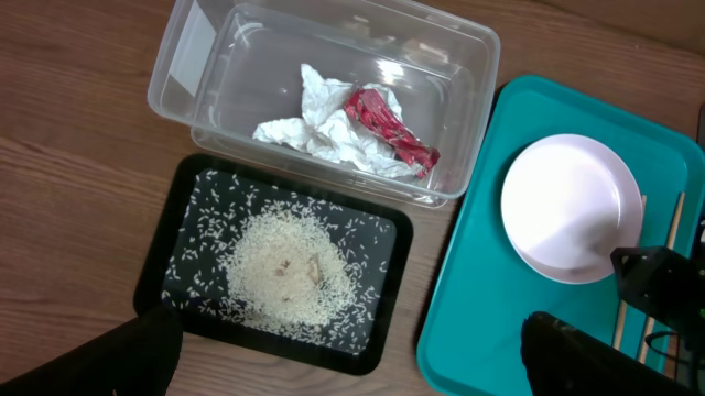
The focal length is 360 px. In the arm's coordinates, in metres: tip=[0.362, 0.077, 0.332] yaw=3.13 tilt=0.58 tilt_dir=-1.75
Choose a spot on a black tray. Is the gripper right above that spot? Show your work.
Black tray: at (204, 325)
Where the gripper would land: (321, 258)
Gap right in the picture ≈ -0.132 m
Gap up in the picture ≈ -0.077 m
Picture right, in the arm's axes = (cos(yaw), sin(yaw)) = (cos(3.13), sin(3.13)) = (-1.000, 0.012)
Picture up, in the arm's axes = (-sin(yaw), cos(yaw)) = (-0.012, -1.000)
Move = gap right × picture right + gap up × picture up = -0.132 × (-1.000, 0.012) + (-0.077) × (-0.012, -1.000) = (0.133, 0.075) m
Target = tip + move = (0.362, 0.077) + (0.133, 0.075) = (0.495, 0.152) m
Distance to move = √(0.133² + 0.075²) = 0.153 m
Lined up (within 0.02 m)? 0.153 ≥ 0.02, so no
